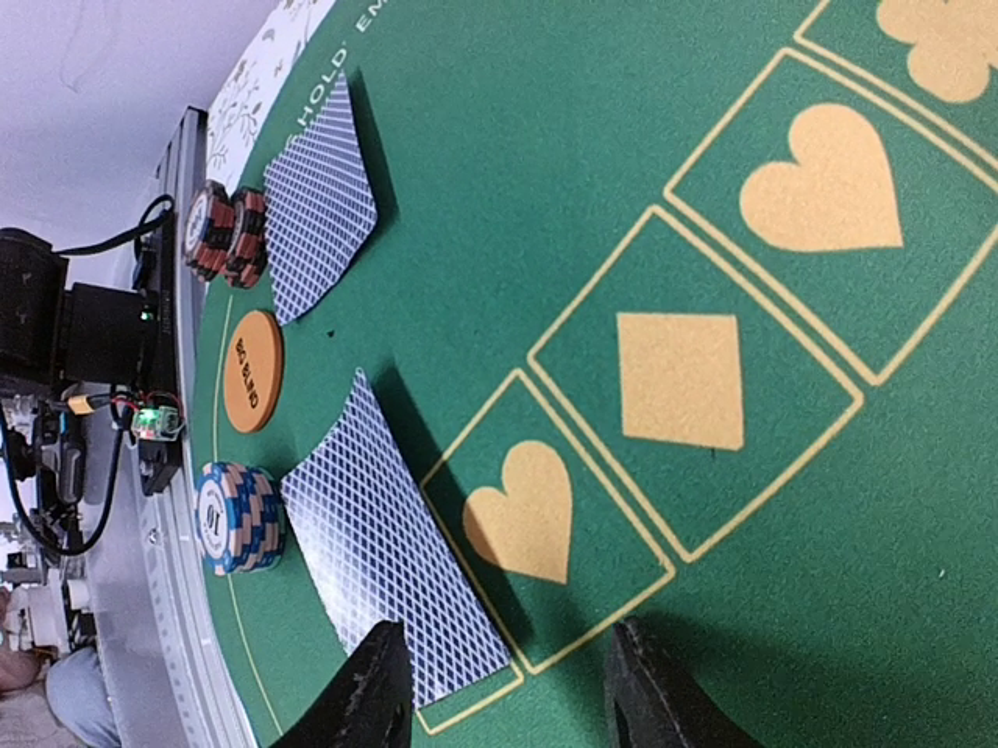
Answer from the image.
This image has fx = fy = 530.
Q: Are you pointing at the blue-checked playing card located at (379, 560) closely enough that the miss is under 2cm?
A: no
